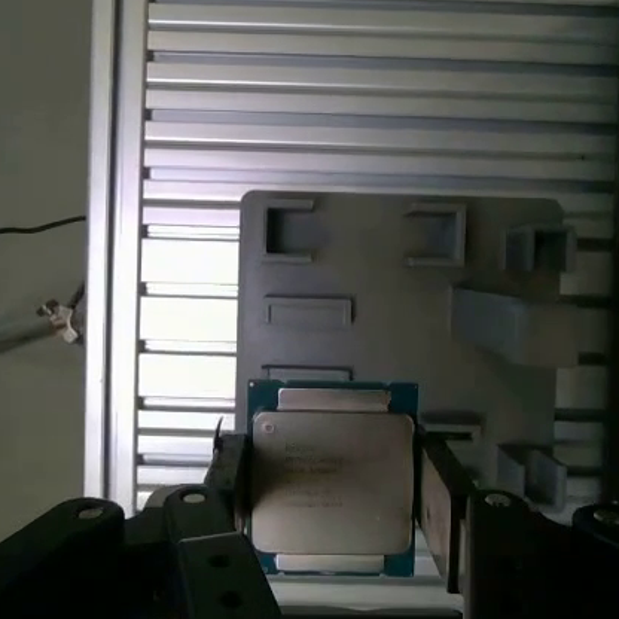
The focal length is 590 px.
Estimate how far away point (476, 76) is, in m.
0.40
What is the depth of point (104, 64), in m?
0.40
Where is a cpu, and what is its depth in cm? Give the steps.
Location: (332, 484)
Edges: (330, 573), (333, 382)
Apparent size = √((333 - 330)² + (573 - 382)²) = 191 px
Actual size ≈ 5.0 cm
Distance = focal length × actual size / apparent size = 590 × 5.0 / 191 = 15.4 cm
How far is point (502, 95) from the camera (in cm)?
39.8
